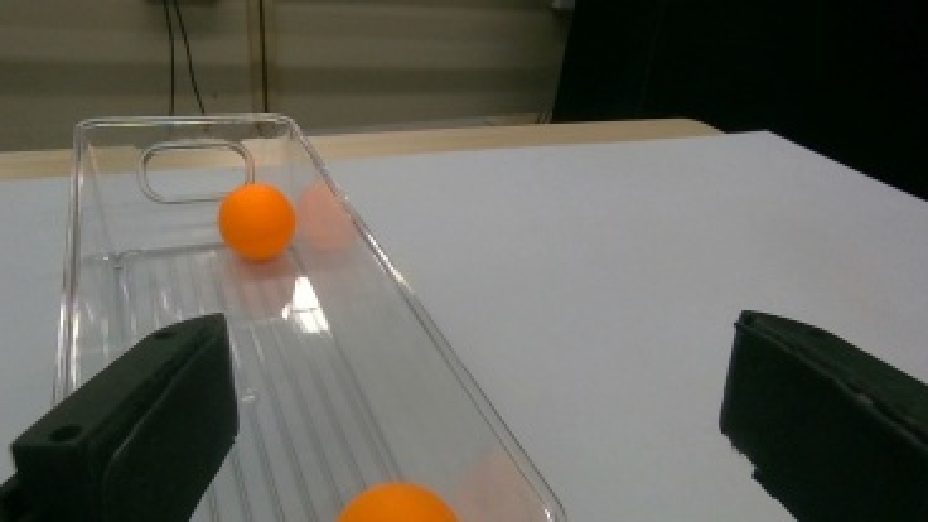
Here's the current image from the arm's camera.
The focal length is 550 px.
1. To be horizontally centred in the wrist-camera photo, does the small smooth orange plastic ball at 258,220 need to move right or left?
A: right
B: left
A
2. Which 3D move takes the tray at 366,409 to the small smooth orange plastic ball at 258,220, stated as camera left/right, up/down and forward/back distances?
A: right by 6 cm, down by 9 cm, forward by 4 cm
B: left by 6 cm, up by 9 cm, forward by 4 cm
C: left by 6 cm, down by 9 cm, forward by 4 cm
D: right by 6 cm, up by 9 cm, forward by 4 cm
B
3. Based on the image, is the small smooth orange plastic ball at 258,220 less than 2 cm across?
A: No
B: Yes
A
